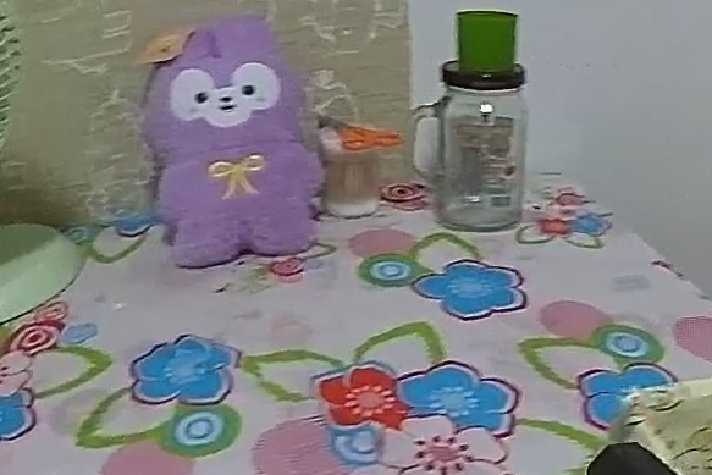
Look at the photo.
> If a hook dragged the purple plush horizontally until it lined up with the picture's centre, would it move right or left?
right
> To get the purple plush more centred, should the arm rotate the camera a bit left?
yes
